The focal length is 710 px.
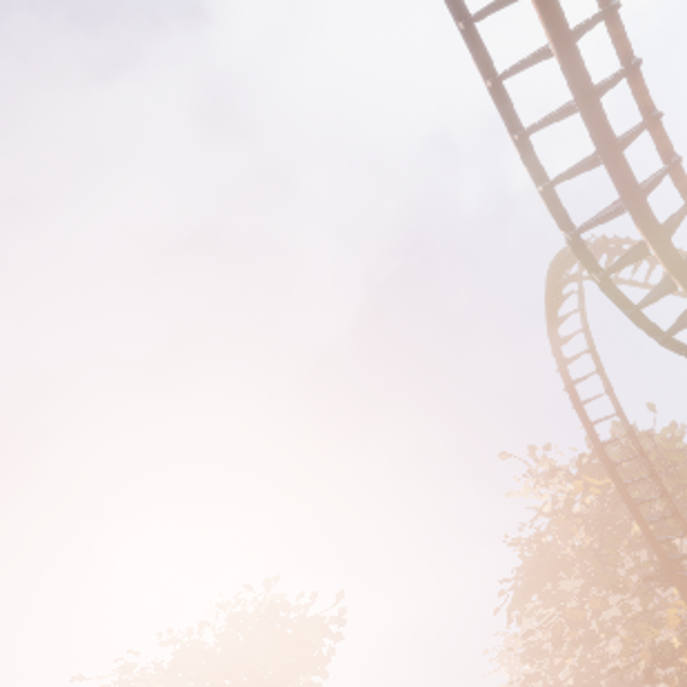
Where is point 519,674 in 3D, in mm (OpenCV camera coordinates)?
(16743, 31202, 62562)

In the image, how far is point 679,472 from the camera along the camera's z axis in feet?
103

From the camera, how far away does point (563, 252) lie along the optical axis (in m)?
30.2

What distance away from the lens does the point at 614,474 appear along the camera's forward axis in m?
25.9

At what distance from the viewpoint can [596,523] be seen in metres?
30.4

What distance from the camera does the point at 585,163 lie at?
37.1 ft

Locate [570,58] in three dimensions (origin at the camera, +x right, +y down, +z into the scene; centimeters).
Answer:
(344, -417, 1046)

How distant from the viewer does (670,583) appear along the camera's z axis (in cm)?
2715

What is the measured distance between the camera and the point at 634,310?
12.5 metres

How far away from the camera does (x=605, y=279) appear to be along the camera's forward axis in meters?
12.6

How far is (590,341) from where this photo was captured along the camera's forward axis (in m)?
26.4
